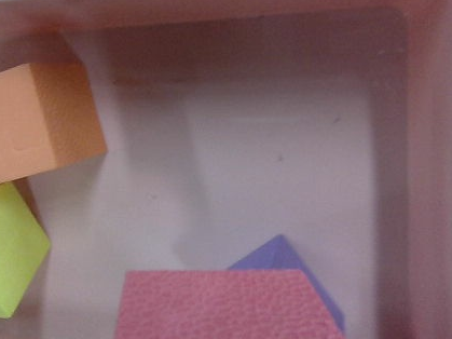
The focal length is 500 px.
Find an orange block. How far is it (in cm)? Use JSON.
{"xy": [25, 121], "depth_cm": 28.0}
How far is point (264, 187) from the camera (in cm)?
29.9
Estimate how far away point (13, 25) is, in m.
0.29
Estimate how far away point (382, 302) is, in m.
0.29
